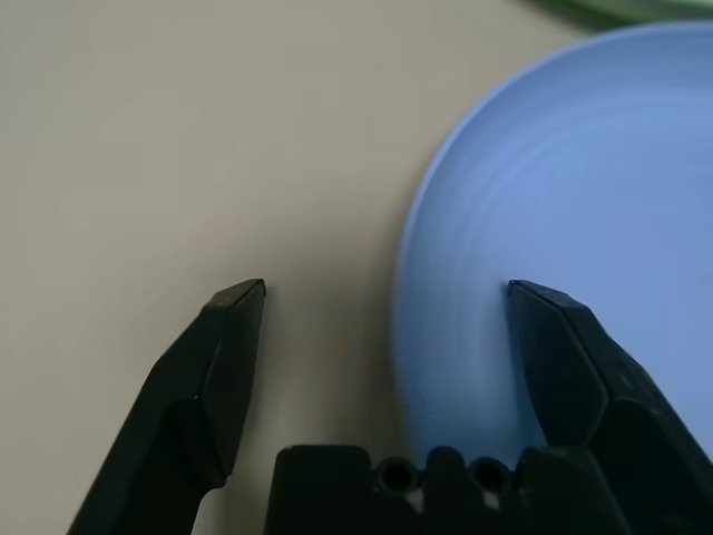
How far away from the viewer does the point at (286,215) sit (centimetres)? -> That's 14.6 centimetres.
what depth is the point at (589,317) at
Report lengths in centimetres. -> I'd say 9.5 centimetres.
Does the point at (284,329) appear deeper in the image than the point at (314,110)? -> no
Along the viewing direction, how far away is the point at (284,331) (centimetres)? -> Depth: 13.1 centimetres.
Is the point at (588,27) nearer the camera than the point at (652,492) is? -> no
Please estimate how far the point at (286,215) lies from the point at (284,329). Report lengths in centimetres. -> approx 3.9 centimetres
Give the 3D distance separating the point at (589,317) and the point at (314,110). Report lengths in centimetres. -> The distance is about 11.7 centimetres.
